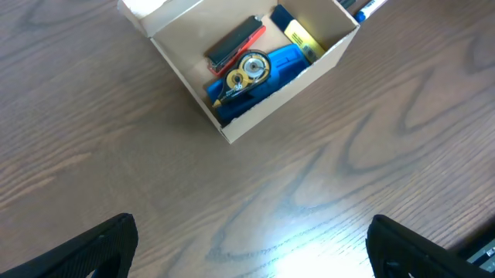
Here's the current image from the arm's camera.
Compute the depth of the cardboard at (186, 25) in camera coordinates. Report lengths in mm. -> 304
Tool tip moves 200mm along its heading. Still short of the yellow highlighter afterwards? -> Yes
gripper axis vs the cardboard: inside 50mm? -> No
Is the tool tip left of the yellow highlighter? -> Yes
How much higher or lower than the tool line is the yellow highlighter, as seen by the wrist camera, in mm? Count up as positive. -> 68
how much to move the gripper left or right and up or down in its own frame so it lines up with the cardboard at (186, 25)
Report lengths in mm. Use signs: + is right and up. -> (-76, 63)
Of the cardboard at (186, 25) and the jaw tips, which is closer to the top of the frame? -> The cardboard at (186, 25)
